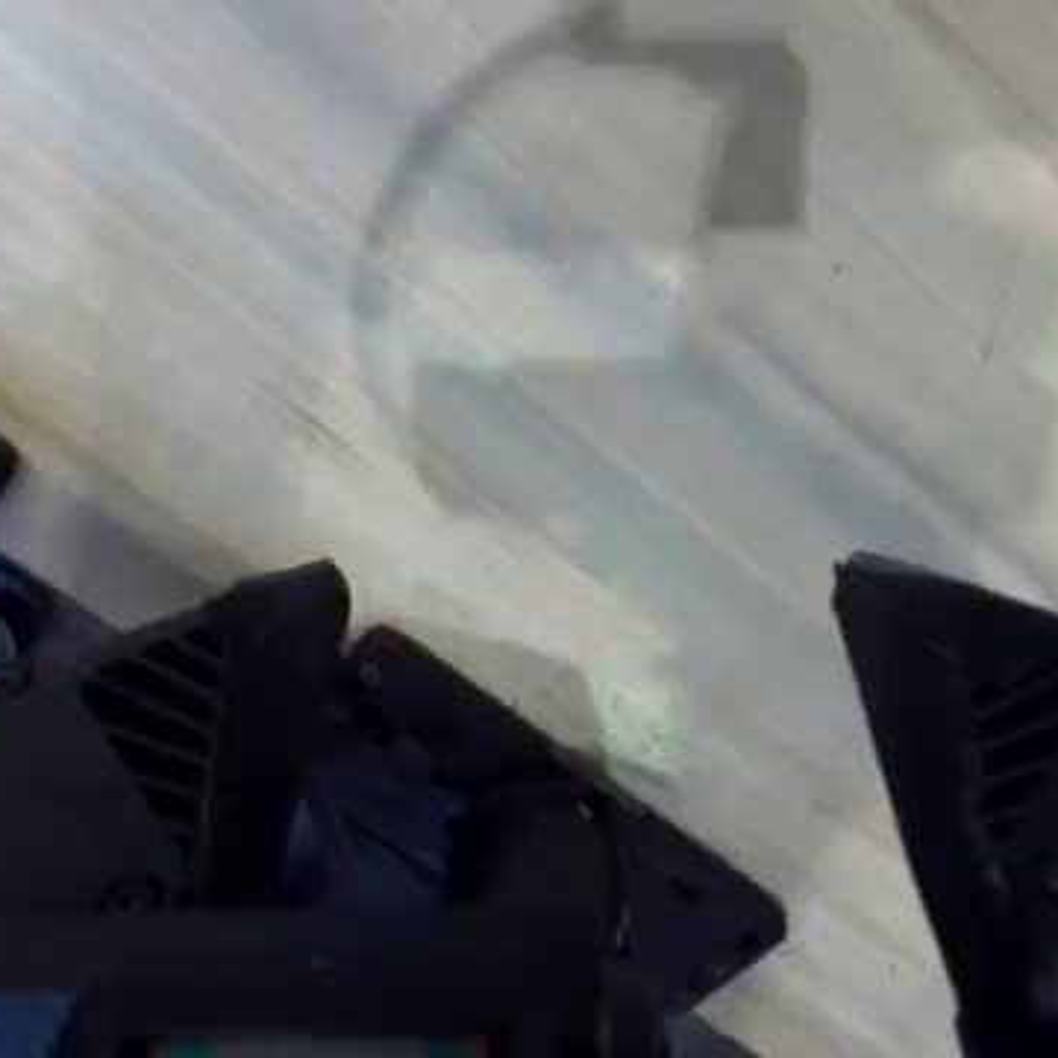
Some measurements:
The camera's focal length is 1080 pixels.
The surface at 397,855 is 1.5 cm above the table.
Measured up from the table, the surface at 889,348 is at 0.0 cm.
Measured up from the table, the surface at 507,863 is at 4.1 cm.
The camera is 31.1 cm above the table.
